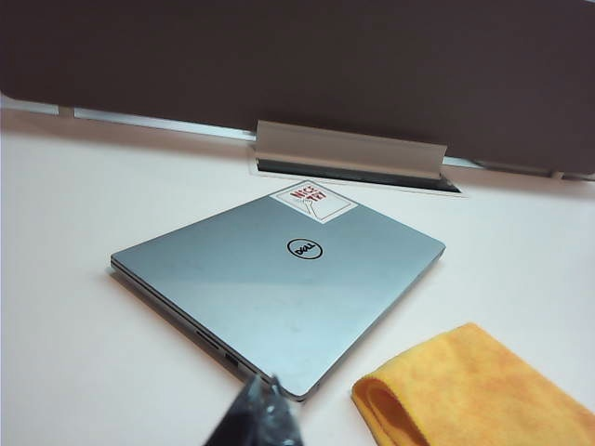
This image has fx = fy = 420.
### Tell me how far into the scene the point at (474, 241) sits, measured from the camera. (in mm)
The depth is 614 millimeters.

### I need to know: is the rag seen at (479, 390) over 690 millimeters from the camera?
no

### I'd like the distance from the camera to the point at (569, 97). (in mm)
Roughly 823 millimeters from the viewpoint.

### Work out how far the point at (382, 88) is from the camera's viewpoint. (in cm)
75.4 centimeters, roughly.

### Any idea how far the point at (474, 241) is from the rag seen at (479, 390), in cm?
That's roughly 30.5 centimeters.

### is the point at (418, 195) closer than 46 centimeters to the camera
no

